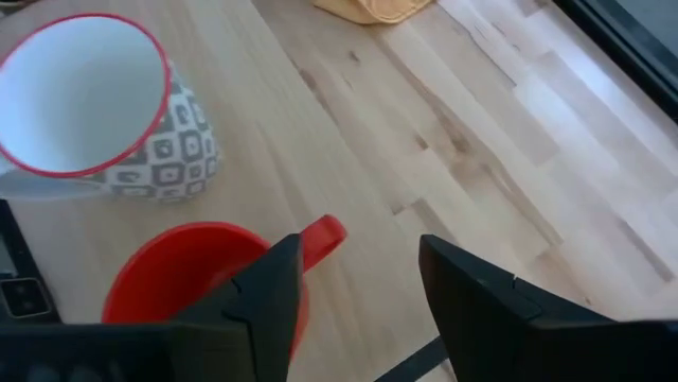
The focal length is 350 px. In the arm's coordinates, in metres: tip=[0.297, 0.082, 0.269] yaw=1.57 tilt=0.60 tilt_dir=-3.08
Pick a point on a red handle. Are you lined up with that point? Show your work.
Red handle: at (323, 235)
Going straight down, the gripper lands at: (362, 263)
Offset right in the picture ≈ -0.021 m
Offset up in the picture ≈ 0.011 m
Picture right, in the arm's axes = (cos(yaw), sin(yaw)) = (cos(1.57), sin(1.57)) = (0.001, 1.000)
Picture up, in the arm's axes = (-sin(yaw), cos(yaw)) = (-1.000, 0.001)
Move = offset right × picture right + offset up × picture up = -0.021 × (0.001, 1.000) + 0.011 × (-1.000, 0.001) = (-0.011, -0.021) m
Goal = tip + move = (0.297, 0.082) + (-0.011, -0.021) = (0.286, 0.061) m
Length of the move = √((-0.011)² + (-0.021)²) = 0.024 m
Lined up (within 0.02 m)? 0.024 ≥ 0.02, so no
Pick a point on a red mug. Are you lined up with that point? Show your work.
Red mug: at (198, 254)
Going straight down, the gripper lands at: (362, 263)
Offset right in the picture ≈ -0.090 m
Offset up in the picture ≈ 0.003 m
Picture right, in the arm's axes = (cos(yaw), sin(yaw)) = (cos(1.57), sin(1.57)) = (0.001, 1.000)
Picture up, in the arm's axes = (-sin(yaw), cos(yaw)) = (-1.000, 0.001)
Move = offset right × picture right + offset up × picture up = -0.090 × (0.001, 1.000) + 0.003 × (-1.000, 0.001) = (-0.003, -0.090) m
Goal = tip + move = (0.297, 0.082) + (-0.003, -0.090) = (0.294, -0.008) m
Length of the move = √((-0.003)² + (-0.090)²) = 0.090 m
Lined up (within 0.02 m)? 0.090 ≥ 0.02, so no
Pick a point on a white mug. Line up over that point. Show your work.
White mug: at (107, 128)
Going straight down, the gripper lands at: (362, 263)
Offset right in the picture ≈ -0.126 m
Offset up in the picture ≈ 0.061 m
Picture right, in the arm's axes = (cos(yaw), sin(yaw)) = (cos(1.57), sin(1.57)) = (0.001, 1.000)
Picture up, in the arm's axes = (-sin(yaw), cos(yaw)) = (-1.000, 0.001)
Move = offset right × picture right + offset up × picture up = -0.126 × (0.001, 1.000) + 0.061 × (-1.000, 0.001) = (-0.061, -0.126) m
Goal = tip + move = (0.297, 0.082) + (-0.061, -0.126) = (0.236, -0.044) m
Length of the move = √((-0.061)² + (-0.126)²) = 0.140 m
Lined up before the move (within 0.02 m)? 0.140 ≥ 0.02, so no
